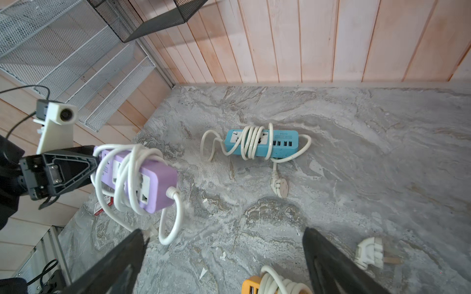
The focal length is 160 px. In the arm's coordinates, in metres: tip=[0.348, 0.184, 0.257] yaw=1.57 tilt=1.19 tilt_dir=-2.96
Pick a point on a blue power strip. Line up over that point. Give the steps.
Blue power strip: pixel (263, 143)
Spot straight below the gripper: (288, 271)
Error right in the image ≈ 0.002 m
Error up in the image ≈ 0.207 m
Image right, in the arm's axes = (cos(yaw), sin(yaw)) = (cos(1.57), sin(1.57)) = (0.001, 1.000)
Image up, in the arm's axes = (-sin(yaw), cos(yaw)) = (-1.000, 0.001)
Move = error right × image right + error up × image up = 0.002 × (0.001, 1.000) + 0.207 × (-1.000, 0.001) = (-0.207, 0.002) m
New position = tip + move = (0.348, 0.184) + (-0.207, 0.002) = (0.141, 0.186) m
Length of the move = √((-0.207)² + 0.002²) = 0.207 m
Lined up before the move (within 0.02 m)? 0.207 ≥ 0.02, so no
